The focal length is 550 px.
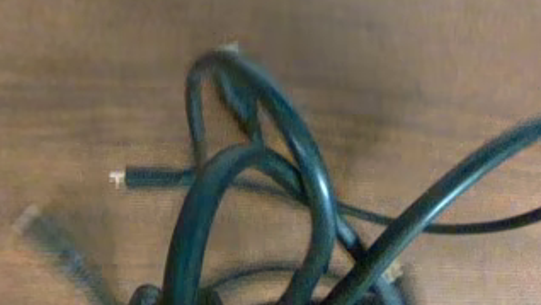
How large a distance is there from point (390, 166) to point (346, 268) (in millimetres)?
70

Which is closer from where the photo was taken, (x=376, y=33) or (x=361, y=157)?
(x=361, y=157)

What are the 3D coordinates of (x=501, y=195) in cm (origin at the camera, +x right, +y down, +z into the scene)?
(14.5, 2.6, 38.1)

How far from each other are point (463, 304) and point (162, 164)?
196 mm

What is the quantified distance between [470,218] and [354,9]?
0.150 meters

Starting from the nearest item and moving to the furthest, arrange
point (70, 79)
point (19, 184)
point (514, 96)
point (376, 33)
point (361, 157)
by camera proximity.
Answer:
point (19, 184)
point (70, 79)
point (361, 157)
point (376, 33)
point (514, 96)

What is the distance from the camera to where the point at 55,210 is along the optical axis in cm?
25.9

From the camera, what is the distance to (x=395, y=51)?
0.375 metres

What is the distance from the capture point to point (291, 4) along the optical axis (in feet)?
1.148

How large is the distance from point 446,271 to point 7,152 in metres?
0.257

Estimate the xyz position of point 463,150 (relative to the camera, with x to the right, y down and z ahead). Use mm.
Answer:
(121, -2, 377)

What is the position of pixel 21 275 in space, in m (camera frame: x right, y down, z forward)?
(-0.116, 0.057, 0.246)

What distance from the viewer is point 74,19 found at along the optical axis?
286 mm

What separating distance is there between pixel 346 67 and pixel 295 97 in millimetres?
45

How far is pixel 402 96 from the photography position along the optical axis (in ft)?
1.207

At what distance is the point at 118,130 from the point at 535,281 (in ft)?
0.898

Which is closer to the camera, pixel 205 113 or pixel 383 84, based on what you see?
pixel 205 113

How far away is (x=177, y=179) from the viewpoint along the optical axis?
0.289 m

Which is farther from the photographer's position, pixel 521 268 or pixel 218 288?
pixel 521 268

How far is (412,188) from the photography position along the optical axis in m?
0.353

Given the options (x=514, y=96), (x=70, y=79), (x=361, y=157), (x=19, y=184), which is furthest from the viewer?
(x=514, y=96)

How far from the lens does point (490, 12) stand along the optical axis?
42.2 centimetres

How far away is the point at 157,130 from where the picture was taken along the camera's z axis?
0.956 ft
